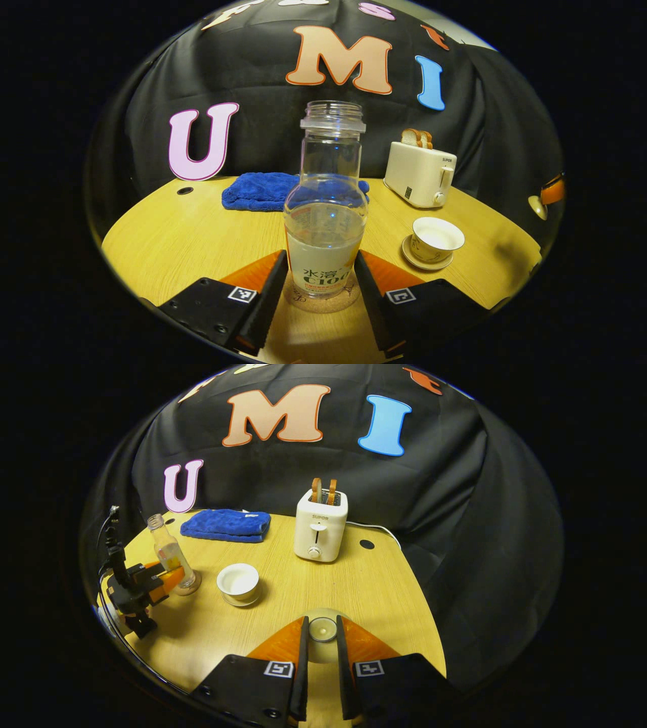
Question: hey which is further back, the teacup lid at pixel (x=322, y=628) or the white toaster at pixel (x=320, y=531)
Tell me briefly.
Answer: The white toaster, it's more distant.

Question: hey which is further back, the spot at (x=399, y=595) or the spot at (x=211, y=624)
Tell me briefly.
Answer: The spot at (x=399, y=595), it's more distant.

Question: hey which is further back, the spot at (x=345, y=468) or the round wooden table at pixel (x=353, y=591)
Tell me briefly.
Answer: The spot at (x=345, y=468), it's more distant.

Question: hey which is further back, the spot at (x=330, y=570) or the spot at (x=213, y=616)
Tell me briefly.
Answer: The spot at (x=330, y=570), it's more distant.

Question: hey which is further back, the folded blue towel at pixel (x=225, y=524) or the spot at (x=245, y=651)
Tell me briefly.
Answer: The folded blue towel at pixel (x=225, y=524), it's more distant.

